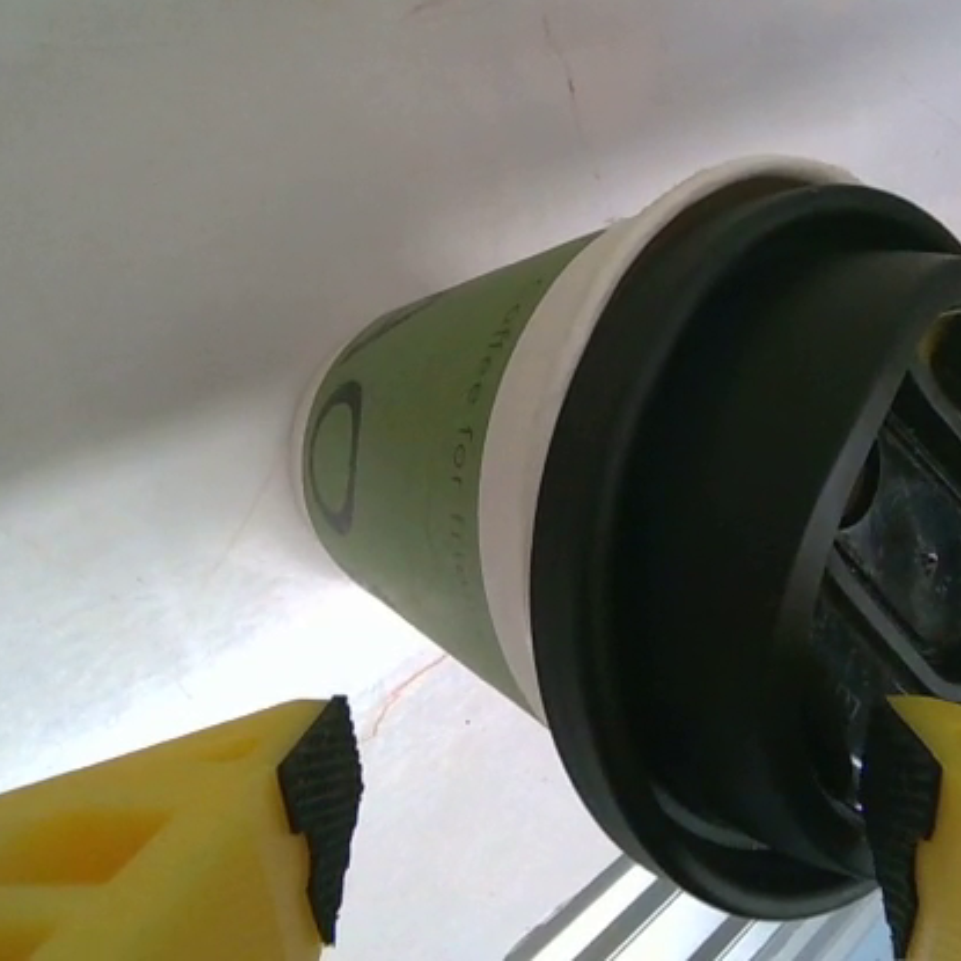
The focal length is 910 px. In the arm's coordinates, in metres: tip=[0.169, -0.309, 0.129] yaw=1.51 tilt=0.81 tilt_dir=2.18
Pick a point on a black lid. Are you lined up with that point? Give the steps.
Black lid: pixel (869, 545)
Where the gripper would land, going straight down: (607, 742)
Gap right in the picture ≈ 0.030 m
Gap up in the picture ≈ 0.019 m
Picture right, in the arm's axes = (cos(yaw), sin(yaw)) = (cos(1.51), sin(1.51)) = (0.061, 0.998)
Picture up, in the arm's axes = (-sin(yaw), cos(yaw)) = (-0.998, 0.061)
Move = gap right × picture right + gap up × picture up = 0.030 × (0.061, 0.998) + 0.019 × (-0.998, 0.061) = (-0.017, 0.031) m
Target = tip + move = (0.169, -0.309) + (-0.017, 0.031) = (0.152, -0.278) m
Distance to move = √((-0.017)² + 0.031²) = 0.035 m
Lined up (within 0.02 m)? 0.035 ≥ 0.02, so no
